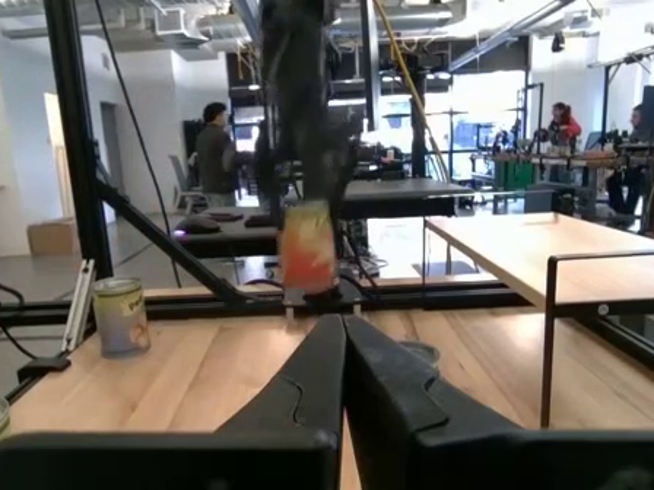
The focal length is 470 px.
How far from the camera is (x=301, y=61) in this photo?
46.5cm

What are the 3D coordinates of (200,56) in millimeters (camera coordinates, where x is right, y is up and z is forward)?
(-1296, 1935, 4819)

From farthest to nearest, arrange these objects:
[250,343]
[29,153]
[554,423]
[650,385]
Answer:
1. [29,153]
2. [250,343]
3. [650,385]
4. [554,423]

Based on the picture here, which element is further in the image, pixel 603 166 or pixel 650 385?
pixel 603 166

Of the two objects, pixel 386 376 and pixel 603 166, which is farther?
pixel 603 166

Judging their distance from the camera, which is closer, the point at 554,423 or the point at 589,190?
the point at 554,423

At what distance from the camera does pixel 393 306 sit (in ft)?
2.53

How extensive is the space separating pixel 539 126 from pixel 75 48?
16.513 ft

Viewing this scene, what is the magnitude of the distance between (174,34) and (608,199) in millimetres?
4403

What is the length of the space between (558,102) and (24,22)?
17.779ft

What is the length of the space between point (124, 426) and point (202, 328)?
10.34 inches

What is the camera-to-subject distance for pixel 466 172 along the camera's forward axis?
199.72 inches

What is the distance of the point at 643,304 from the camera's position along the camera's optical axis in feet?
1.14

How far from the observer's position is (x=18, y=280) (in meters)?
3.97

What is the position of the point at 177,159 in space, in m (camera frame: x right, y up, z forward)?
(-1.500, 0.854, 4.696)

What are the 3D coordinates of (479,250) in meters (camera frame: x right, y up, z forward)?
(0.160, -0.006, 0.508)

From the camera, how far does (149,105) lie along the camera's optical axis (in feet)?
15.98

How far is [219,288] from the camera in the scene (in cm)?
75.9

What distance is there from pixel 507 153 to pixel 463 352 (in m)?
4.77

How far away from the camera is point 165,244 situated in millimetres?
740

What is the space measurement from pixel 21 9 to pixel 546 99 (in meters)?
5.07

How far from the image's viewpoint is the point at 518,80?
500.7 centimetres

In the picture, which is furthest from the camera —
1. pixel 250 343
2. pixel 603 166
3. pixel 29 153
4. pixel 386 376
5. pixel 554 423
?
pixel 29 153
